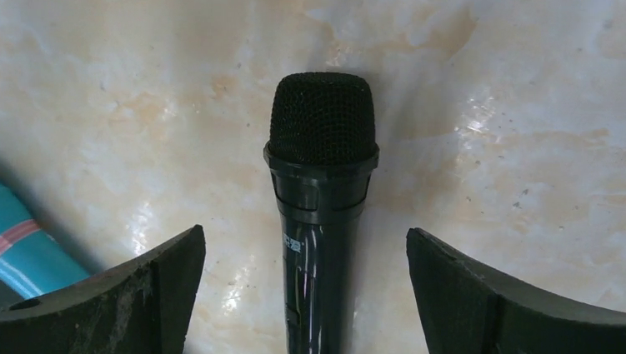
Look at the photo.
From the lens, point (x=293, y=113) is about 14 centimetres away.
From the lens, point (x=91, y=210) is about 23 centimetres away.
From the lens, point (x=178, y=61) is about 19 centimetres away.
From the lens, point (x=488, y=305) is about 8 centimetres away.
From the lens, point (x=571, y=83) is about 15 centimetres away.
From the lens, point (x=165, y=12) is about 18 centimetres away.
Point (x=422, y=211) is at a depth of 19 centimetres.
From point (x=293, y=113) to point (x=178, y=61) it is 8 centimetres.
